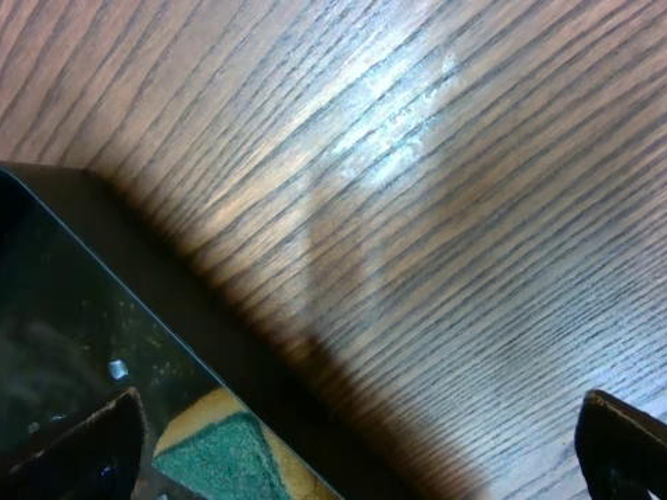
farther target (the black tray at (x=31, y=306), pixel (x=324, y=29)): The black tray at (x=31, y=306)
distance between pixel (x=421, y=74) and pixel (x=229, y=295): 114 mm
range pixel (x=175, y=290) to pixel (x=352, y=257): 68 mm
